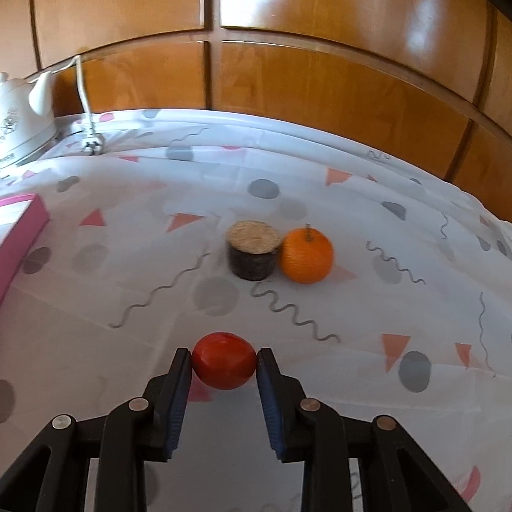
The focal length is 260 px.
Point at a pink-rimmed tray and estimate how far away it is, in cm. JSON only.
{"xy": [12, 225], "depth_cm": 16.2}
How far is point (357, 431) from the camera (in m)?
0.066
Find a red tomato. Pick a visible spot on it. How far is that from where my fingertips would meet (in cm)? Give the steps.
Where the fingertips would meet: pixel (225, 357), depth ~ 12.9 cm
Red tomato: pixel (223, 360), depth ~ 10.9 cm
Forward = object depth - fingertip depth = 10.9 - 12.9 = -2.0 cm
Right of the fingertips ~ -0.1 cm
Down from the fingertips ~ -0.5 cm
Total distance = sqrt(forward**2 + right**2 + down**2) = sqrt((-2.0)**2 + (-0.1)**2 + (-0.5)**2) = 2.1 cm
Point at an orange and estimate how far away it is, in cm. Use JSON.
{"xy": [307, 252], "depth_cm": 15.8}
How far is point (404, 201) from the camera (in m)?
0.209
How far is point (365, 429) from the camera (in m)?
0.066
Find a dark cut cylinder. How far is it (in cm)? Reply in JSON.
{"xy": [253, 242], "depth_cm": 16.7}
